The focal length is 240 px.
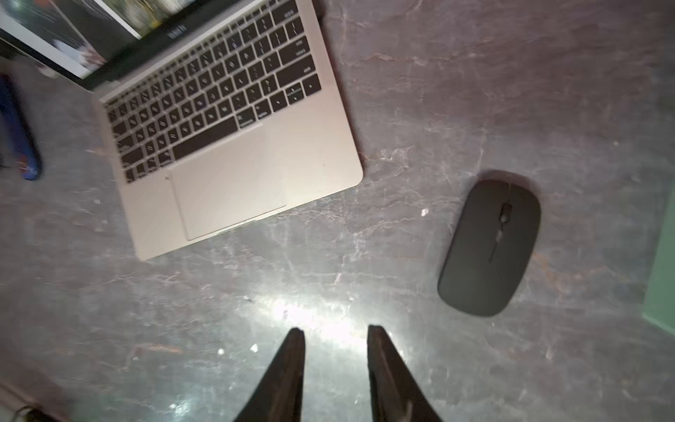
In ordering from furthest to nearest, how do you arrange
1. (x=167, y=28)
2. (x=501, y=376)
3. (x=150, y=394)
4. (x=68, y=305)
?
(x=68, y=305) > (x=150, y=394) > (x=167, y=28) > (x=501, y=376)

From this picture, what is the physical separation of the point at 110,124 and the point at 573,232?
0.53 metres

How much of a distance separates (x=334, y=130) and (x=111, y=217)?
13.22 inches

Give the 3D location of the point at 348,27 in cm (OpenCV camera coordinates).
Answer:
(1.5, -16.6, 23.4)

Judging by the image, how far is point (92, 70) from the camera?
0.29 m

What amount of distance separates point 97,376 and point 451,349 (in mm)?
499

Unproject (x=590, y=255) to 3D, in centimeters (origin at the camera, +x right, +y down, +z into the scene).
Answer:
(21.4, 3.8, 19.7)

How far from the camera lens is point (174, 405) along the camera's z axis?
32.1 cm

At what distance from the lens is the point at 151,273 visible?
0.32 metres

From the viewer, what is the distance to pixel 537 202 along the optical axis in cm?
19.7

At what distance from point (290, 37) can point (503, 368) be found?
363mm

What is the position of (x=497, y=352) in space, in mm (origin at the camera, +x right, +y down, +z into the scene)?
(152, 125, 218)

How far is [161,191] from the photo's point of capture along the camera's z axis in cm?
29.9

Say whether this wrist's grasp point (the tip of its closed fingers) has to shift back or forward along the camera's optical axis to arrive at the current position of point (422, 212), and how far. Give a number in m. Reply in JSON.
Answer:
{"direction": "forward", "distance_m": 0.132}

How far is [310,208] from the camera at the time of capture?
0.25 metres

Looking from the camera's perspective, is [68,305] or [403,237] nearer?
[403,237]

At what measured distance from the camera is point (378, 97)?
231 millimetres

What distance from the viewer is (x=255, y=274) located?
276 millimetres

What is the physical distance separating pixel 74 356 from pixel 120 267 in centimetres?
17.6

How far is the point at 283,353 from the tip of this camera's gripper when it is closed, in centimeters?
2.5

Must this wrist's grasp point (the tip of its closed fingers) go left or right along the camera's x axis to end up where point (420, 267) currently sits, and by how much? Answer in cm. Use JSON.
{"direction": "right", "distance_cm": 8.5}

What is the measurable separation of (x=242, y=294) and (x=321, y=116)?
0.698 ft

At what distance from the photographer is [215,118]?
27.1 cm

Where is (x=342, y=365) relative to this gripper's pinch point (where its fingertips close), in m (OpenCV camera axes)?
(0.009, 0.110, 0.162)

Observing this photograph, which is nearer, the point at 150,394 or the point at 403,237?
the point at 403,237

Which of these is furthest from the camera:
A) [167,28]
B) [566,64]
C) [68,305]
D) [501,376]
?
[68,305]
